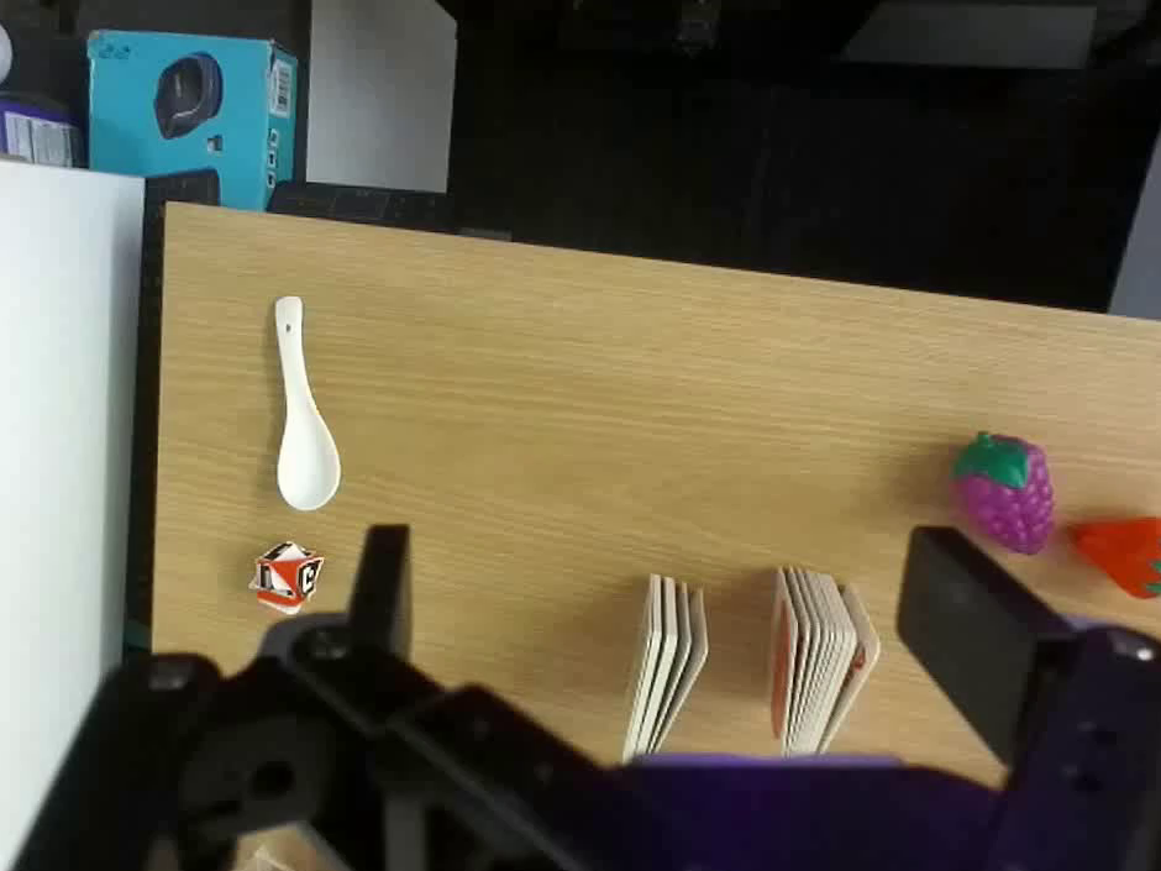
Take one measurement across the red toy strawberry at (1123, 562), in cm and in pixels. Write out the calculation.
True size ≈ 4.2 cm
Endpoints: (1123, 517), (1123, 592)
Size in the image = 592 - 517 = 75 px
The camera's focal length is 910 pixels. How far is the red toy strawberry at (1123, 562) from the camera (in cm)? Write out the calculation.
Depth = focal length * true size / size in the image = 910 * 4.2 / 75 = 51.0 cm
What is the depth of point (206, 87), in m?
0.759
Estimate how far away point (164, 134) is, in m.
0.774
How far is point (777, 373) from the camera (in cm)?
54.6
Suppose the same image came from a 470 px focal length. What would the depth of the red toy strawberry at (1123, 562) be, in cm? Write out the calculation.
Depth = focal length * true size / size in the image = 470 * 4.2 / 75 = 26.3 cm
